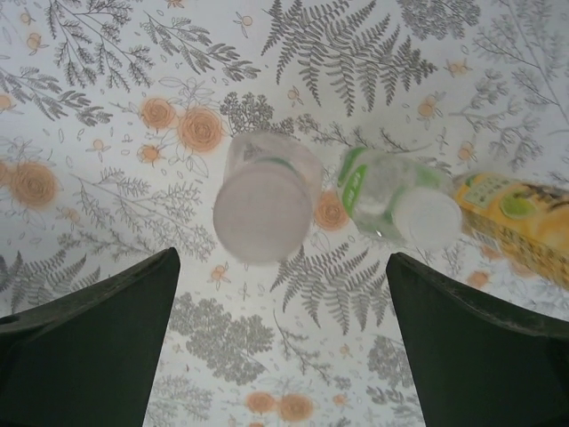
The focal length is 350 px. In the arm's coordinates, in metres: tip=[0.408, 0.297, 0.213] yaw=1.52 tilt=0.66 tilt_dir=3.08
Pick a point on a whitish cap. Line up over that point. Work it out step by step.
Whitish cap: pixel (262, 212)
Spot straight below the gripper: (282, 257)
Offset right in the picture ≈ -0.007 m
Offset up in the picture ≈ 0.022 m
Picture right, in the arm's axes = (cos(yaw), sin(yaw)) = (cos(1.52), sin(1.52)) = (0.051, 0.999)
Picture up, in the arm's axes = (-sin(yaw), cos(yaw)) = (-0.999, 0.051)
Move = offset right * picture right + offset up * picture up = -0.007 * (0.051, 0.999) + 0.022 * (-0.999, 0.051) = (-0.022, -0.006) m
New position = tip + move = (0.408, 0.297) + (-0.022, -0.006) = (0.386, 0.291) m
Length of the move = sqrt((-0.022)^2 + (-0.006)^2) = 0.023 m
Lined up before moving (within 0.02 m)? 0.023 >= 0.02, so no
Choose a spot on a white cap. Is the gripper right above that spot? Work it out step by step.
White cap: pixel (428, 219)
Spot straight below the gripper: (282, 257)
Offset right in the picture ≈ 0.079 m
Offset up in the picture ≈ 0.008 m
Picture right, in the arm's axes = (cos(yaw), sin(yaw)) = (cos(1.52), sin(1.52)) = (0.051, 0.999)
Picture up, in the arm's axes = (-sin(yaw), cos(yaw)) = (-0.999, 0.051)
Move = offset right * picture right + offset up * picture up = 0.079 * (0.051, 0.999) + 0.008 * (-0.999, 0.051) = (-0.004, 0.079) m
New position = tip + move = (0.408, 0.297) + (-0.004, 0.079) = (0.404, 0.376) m
Length of the move = sqrt((-0.004)^2 + 0.079^2) = 0.079 m
Lined up (within 0.02 m)? 0.079 >= 0.02, so no
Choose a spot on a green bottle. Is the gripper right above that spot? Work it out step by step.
Green bottle: pixel (373, 189)
Spot straight below the gripper: (282, 257)
Offset right in the picture ≈ 0.060 m
Offset up in the picture ≈ 0.017 m
Picture right, in the arm's axes = (cos(yaw), sin(yaw)) = (cos(1.52), sin(1.52)) = (0.051, 0.999)
Picture up, in the arm's axes = (-sin(yaw), cos(yaw)) = (-0.999, 0.051)
Move = offset right * picture right + offset up * picture up = 0.060 * (0.051, 0.999) + 0.017 * (-0.999, 0.051) = (-0.014, 0.061) m
New position = tip + move = (0.408, 0.297) + (-0.014, 0.061) = (0.394, 0.358) m
Length of the move = sqrt((-0.014)^2 + 0.061^2) = 0.063 m
Lined up (within 0.02 m)? 0.063 >= 0.02, so no
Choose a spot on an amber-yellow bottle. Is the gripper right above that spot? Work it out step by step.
Amber-yellow bottle: pixel (516, 213)
Spot straight below the gripper: (282, 257)
Offset right in the picture ≈ 0.164 m
Offset up in the picture ≈ -0.001 m
Picture right, in the arm's axes = (cos(yaw), sin(yaw)) = (cos(1.52), sin(1.52)) = (0.051, 0.999)
Picture up, in the arm's axes = (-sin(yaw), cos(yaw)) = (-0.999, 0.051)
Move = offset right * picture right + offset up * picture up = 0.164 * (0.051, 0.999) + (-0.001) * (-0.999, 0.051) = (0.009, 0.164) m
New position = tip + move = (0.408, 0.297) + (0.009, 0.164) = (0.417, 0.461) m
Length of the move = sqrt(0.009^2 + 0.164^2) = 0.164 m
Lined up (within 0.02 m)? 0.164 >= 0.02, so no
